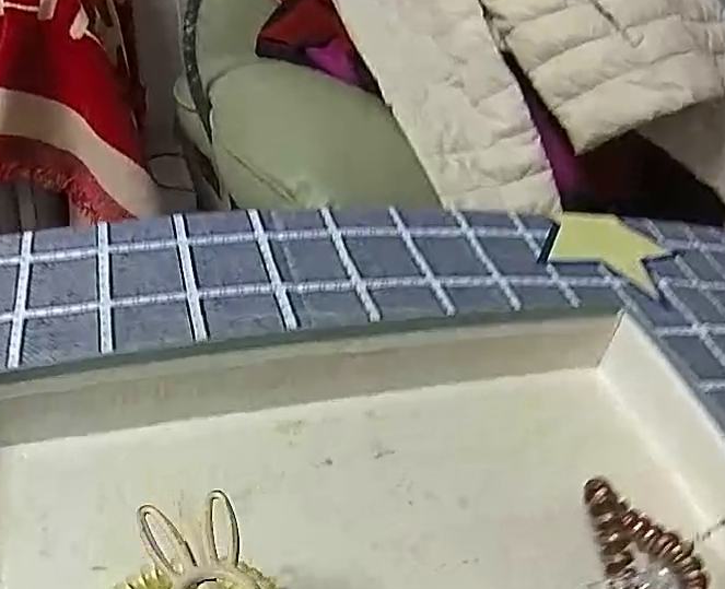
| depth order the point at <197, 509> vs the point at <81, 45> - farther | The point at <81, 45> |
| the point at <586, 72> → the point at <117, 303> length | 49.2 centimetres |
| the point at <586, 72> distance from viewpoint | 59.0 centimetres |
